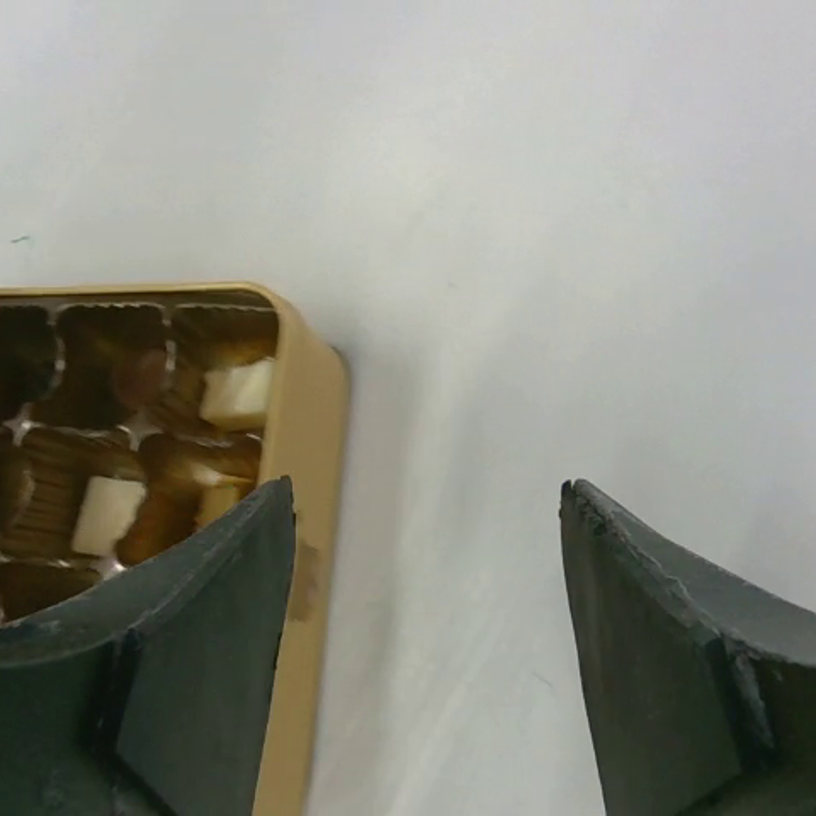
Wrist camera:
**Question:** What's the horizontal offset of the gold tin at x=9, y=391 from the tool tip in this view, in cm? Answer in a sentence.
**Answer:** The off-center distance of the gold tin from the gripper centerline is 14.9 cm to the left.

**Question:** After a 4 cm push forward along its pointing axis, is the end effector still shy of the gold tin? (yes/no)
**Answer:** Yes.

